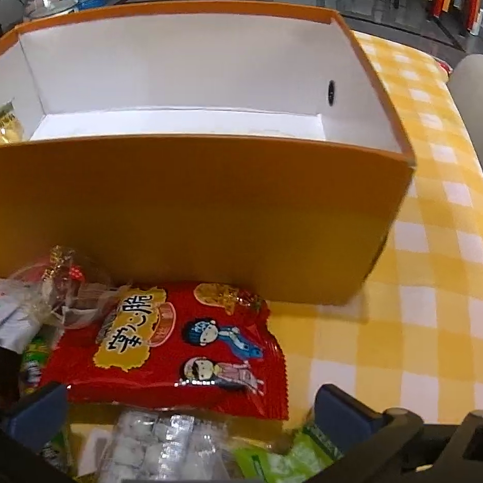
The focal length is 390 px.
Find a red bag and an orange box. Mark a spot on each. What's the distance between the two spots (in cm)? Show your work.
Red bag: pixel (182, 344), depth ≈ 18.5 cm
Orange box: pixel (188, 146), depth ≈ 14.4 cm
Offset across the image ≈ 8.2 cm
Depth offset = 18.5 - 14.4 = 4.1 cm
Distance = sqrt(offset across the image^2 + depth offset^2) = sqrt(8.2^2 + 4.1^2) = 9.2 cm
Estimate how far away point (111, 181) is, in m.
0.164
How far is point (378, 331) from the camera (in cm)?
21.3
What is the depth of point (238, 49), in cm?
28.2
